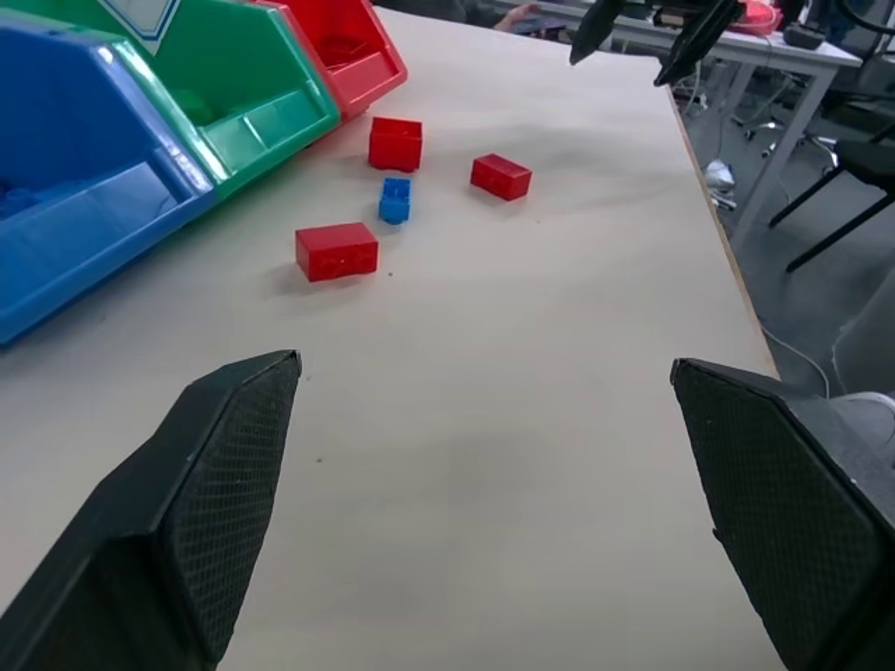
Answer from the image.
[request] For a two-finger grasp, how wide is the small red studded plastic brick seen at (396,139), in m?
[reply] 0.032
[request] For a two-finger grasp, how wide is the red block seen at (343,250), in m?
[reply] 0.023
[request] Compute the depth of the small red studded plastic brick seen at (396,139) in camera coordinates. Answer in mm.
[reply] 328
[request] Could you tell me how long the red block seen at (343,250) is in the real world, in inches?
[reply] 1.4
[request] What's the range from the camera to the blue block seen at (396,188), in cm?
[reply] 29.4
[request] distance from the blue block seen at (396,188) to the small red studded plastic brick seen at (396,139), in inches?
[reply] 2.0
